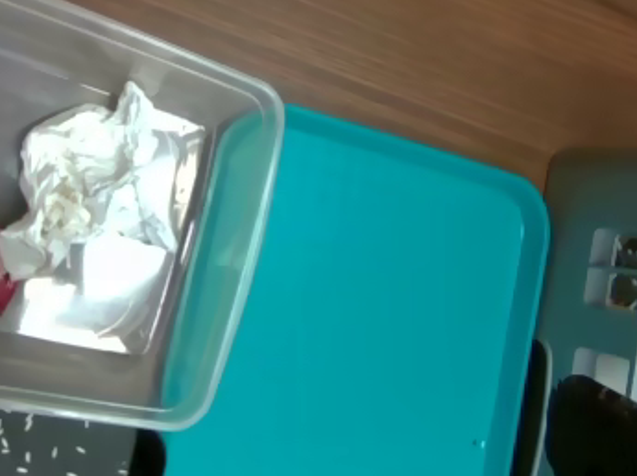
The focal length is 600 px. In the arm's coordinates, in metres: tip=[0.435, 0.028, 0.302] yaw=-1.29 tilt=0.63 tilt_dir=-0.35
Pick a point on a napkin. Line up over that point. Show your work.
Napkin: pixel (106, 185)
Where the gripper would land: (74, 257)
Error right in the image ~ 0.014 m
Error up in the image ~ 0.043 m
Image right, in the arm's axes = (cos(yaw), sin(yaw)) = (cos(-1.29), sin(-1.29)) = (0.277, -0.961)
Image up, in the arm's axes = (-sin(yaw), cos(yaw)) = (0.961, 0.277)
Move = error right * image right + error up * image up = 0.014 * (0.277, -0.961) + 0.043 * (0.961, 0.277) = (0.045, -0.002) m
New position = tip + move = (0.435, 0.028) + (0.045, -0.002) = (0.480, 0.026) m
Distance to move = sqrt(0.045**2 + (-0.002)**2) = 0.045 m
Lined up before the move (within 0.02 m)? 0.045 >= 0.02, so no
